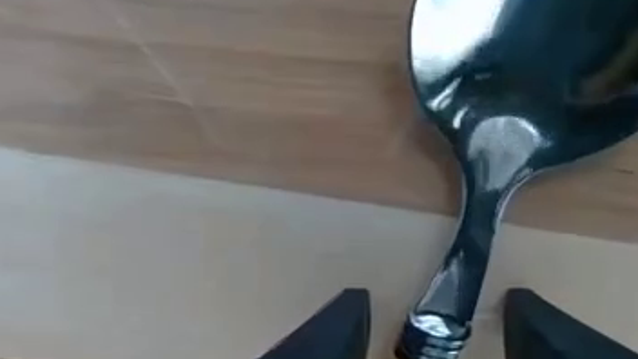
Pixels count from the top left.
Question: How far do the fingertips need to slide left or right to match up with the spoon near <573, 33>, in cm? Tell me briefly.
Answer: 1.3 cm right to line up with the spoon near <573, 33>.

